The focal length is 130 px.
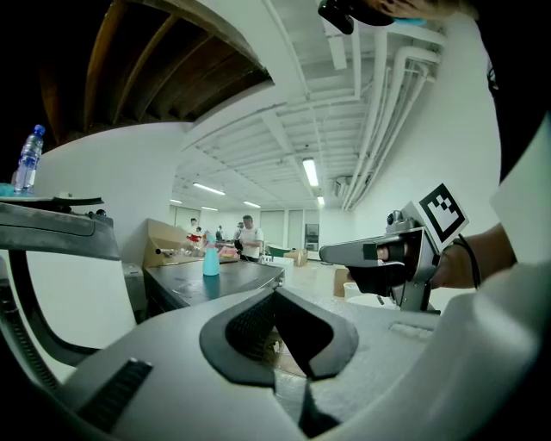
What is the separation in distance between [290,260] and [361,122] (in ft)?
11.378

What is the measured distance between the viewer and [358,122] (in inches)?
54.36

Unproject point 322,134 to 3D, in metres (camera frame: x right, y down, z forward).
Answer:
(0.766, -1.375, 1.781)

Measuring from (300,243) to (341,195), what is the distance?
2.534 meters

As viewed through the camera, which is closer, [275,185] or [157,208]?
[157,208]

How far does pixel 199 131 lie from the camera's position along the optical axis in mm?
1468

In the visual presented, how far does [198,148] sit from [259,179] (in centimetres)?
188.0

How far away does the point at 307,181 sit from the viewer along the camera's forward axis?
129.65 inches

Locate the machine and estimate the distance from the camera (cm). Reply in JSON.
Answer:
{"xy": [216, 280], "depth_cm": 50.7}

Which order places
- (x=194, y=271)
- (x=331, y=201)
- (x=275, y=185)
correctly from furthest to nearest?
(x=331, y=201), (x=275, y=185), (x=194, y=271)

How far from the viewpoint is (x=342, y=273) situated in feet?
8.022

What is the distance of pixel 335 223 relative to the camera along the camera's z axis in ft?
16.825

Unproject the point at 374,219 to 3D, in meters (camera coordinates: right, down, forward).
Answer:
(2.296, -0.040, 2.538)

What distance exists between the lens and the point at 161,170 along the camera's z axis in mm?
1242

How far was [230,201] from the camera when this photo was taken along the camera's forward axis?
5139 millimetres

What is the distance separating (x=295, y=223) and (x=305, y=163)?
3.562 metres

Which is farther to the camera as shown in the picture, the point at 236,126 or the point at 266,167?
the point at 266,167

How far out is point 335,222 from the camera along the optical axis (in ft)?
16.828
